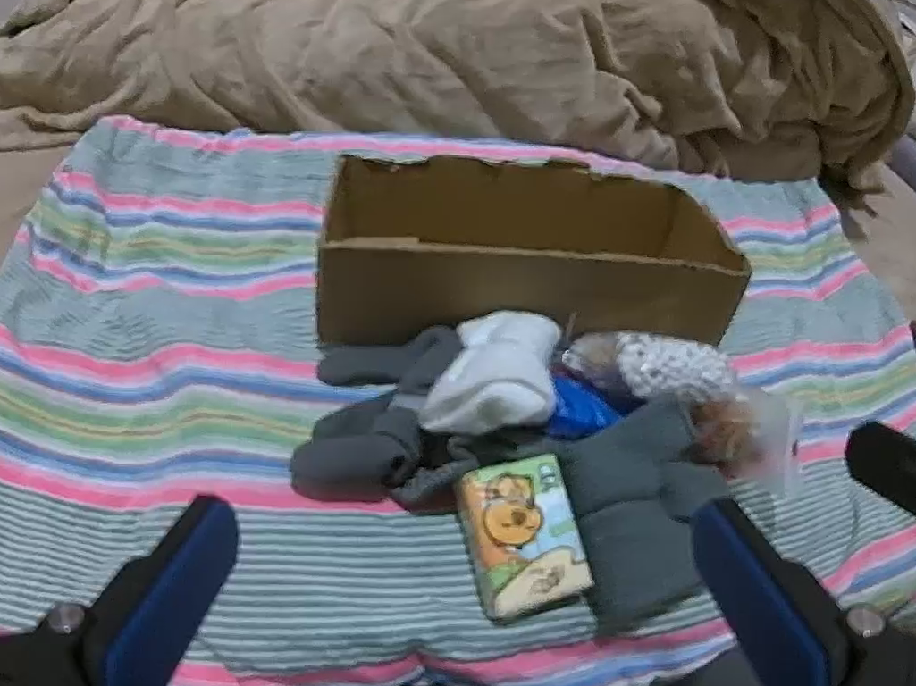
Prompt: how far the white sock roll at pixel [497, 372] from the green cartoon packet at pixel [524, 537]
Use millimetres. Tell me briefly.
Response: 73 mm or so.

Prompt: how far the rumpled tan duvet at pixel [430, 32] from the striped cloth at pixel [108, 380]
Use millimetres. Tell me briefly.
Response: 428 mm or so.

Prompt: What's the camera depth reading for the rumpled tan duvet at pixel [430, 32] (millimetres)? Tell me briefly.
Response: Estimated at 479 mm.

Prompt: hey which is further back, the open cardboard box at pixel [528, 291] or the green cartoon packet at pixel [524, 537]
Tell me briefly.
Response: Farther: the open cardboard box

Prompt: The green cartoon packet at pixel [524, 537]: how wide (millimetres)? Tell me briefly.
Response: About 48 mm, judging by the image.

